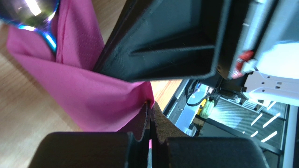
How far away does the spot at column 208, row 109 sit from the point where this was shot?
1. 410.0 centimeters
2. 794.5 centimeters
1
From this vantage point, how far off is the spot at column 172, row 21?
1. 8.0 centimeters
2. 4.4 centimeters
1
Distance, the spot at column 275, row 121 to the napkin at column 81, row 90?
1. 242.4 centimeters
2. 56.1 centimeters
3. 503.9 centimeters
4. 116.6 centimeters
3
Depth comparison between the napkin at column 81, row 90 and the spot at column 8, row 77: which is farther?
1. the spot at column 8, row 77
2. the napkin at column 81, row 90
2
What's the range from the camera to the spot at column 77, row 116?
1. 10.8 centimeters
2. 17.3 centimeters
1
